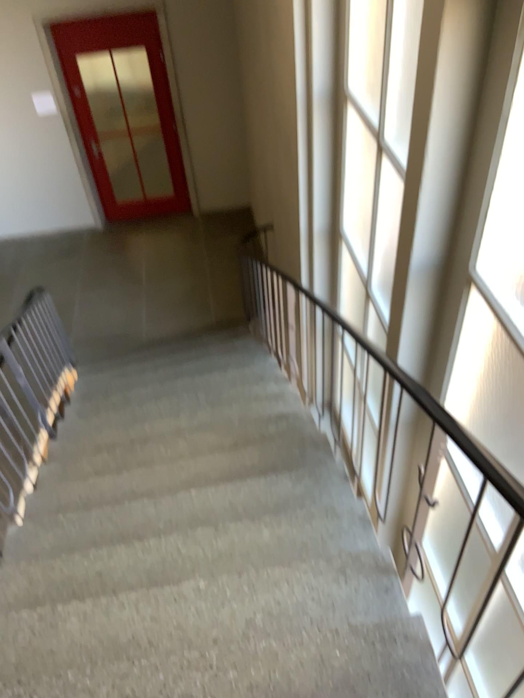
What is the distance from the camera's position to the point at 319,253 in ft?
12.8

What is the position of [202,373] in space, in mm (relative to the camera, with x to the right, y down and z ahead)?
(-465, 253, 4625)

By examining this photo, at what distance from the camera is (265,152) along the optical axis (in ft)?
15.9

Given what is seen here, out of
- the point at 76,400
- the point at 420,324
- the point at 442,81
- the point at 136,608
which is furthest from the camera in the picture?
the point at 76,400

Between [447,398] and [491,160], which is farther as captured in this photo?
[447,398]

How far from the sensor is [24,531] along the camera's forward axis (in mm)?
2713

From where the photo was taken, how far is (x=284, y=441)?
3.27m

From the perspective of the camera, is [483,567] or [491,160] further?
[483,567]

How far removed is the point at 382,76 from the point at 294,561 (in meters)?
2.50

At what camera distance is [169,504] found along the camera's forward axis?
9.18 ft

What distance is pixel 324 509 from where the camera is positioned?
259 centimetres

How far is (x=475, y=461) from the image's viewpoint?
143cm

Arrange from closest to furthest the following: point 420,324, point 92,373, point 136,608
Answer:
point 136,608 → point 420,324 → point 92,373

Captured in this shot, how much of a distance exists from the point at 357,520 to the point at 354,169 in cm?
203

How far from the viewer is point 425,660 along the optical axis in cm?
177

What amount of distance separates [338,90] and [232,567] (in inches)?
99.5

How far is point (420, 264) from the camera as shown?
84.4 inches

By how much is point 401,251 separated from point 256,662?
4.82 ft

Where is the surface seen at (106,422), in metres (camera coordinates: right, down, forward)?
(-1.03, 0.54, 3.90)

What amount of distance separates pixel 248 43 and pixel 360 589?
3969 millimetres

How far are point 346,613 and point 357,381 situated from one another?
0.90m

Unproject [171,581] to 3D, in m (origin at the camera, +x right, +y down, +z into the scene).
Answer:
(-0.34, 0.92, 2.24)
